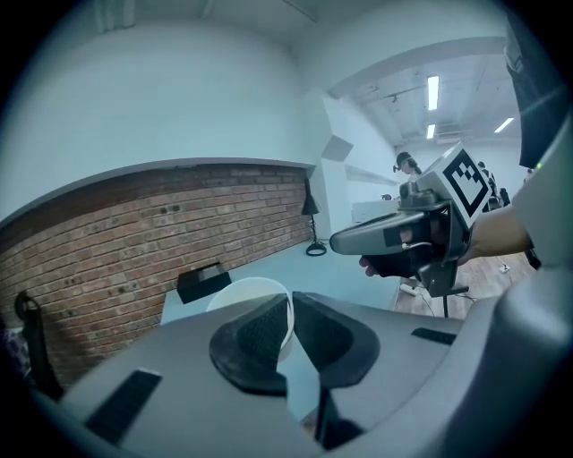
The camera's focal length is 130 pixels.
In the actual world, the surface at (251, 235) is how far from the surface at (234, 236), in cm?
12.0cm

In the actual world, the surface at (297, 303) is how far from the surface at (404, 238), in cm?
11.9cm

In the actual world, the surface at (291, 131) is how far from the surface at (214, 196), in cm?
76.9cm

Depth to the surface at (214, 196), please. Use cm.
74.9cm

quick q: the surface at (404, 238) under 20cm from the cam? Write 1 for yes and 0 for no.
1

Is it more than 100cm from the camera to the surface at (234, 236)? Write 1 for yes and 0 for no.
0

